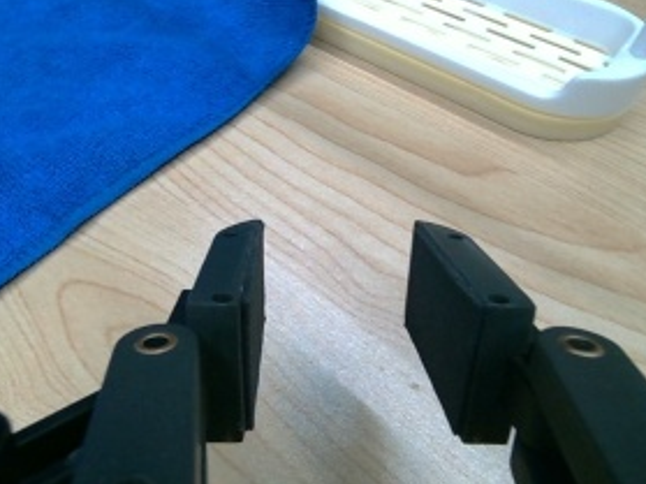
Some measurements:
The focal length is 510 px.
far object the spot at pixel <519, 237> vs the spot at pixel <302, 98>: The spot at pixel <302, 98>.
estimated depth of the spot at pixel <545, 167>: 18.6 cm.
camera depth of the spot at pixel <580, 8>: 21.3 cm.
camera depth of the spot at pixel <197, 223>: 16.1 cm.
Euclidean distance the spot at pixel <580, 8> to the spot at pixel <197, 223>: 18.0 cm.
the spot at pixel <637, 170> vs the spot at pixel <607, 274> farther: The spot at pixel <637, 170>.
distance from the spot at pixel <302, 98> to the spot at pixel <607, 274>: 12.5 cm.
